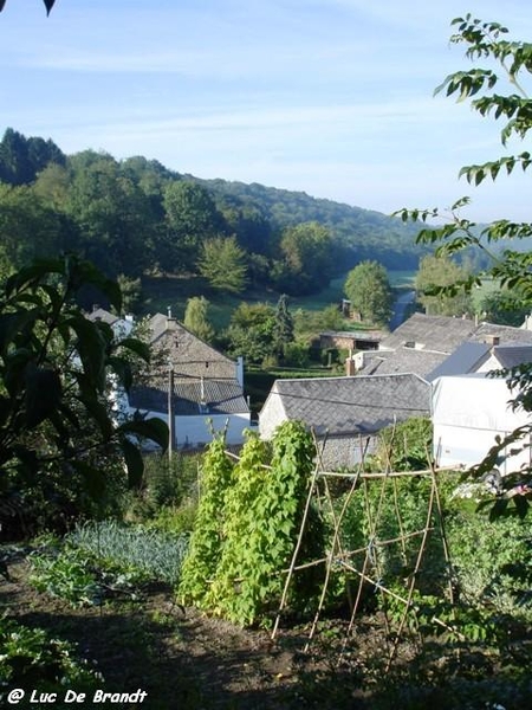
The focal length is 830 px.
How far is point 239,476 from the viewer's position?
8375 mm

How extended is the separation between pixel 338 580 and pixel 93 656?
2.58m

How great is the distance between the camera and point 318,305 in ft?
249

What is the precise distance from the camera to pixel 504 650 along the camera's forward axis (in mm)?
3182

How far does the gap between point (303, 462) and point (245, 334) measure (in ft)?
148

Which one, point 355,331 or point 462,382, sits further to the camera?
point 355,331

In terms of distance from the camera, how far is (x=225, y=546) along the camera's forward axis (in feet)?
27.3

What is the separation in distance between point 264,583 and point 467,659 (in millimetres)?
4706

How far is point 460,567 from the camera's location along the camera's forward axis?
324 inches

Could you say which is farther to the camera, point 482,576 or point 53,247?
point 53,247

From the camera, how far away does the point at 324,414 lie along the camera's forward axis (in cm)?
2592

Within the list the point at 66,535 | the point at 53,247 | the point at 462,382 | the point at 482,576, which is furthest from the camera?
the point at 53,247

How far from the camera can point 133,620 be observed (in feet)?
26.3

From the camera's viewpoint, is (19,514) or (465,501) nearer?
(19,514)

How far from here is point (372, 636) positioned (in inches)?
297

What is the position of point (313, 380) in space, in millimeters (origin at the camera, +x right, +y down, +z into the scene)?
(1557, 826, 26906)

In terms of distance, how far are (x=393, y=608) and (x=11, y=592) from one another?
4.22 meters

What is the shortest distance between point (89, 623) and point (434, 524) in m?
3.48

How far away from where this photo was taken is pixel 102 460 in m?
10.6

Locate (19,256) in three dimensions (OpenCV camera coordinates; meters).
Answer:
(-13.93, -5.58, 46.75)

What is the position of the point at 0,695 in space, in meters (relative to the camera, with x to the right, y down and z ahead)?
(-1.09, 1.39, 3.39)

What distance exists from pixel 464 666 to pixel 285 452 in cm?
474

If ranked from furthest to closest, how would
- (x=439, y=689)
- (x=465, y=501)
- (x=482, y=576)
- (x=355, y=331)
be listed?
(x=355, y=331)
(x=465, y=501)
(x=482, y=576)
(x=439, y=689)
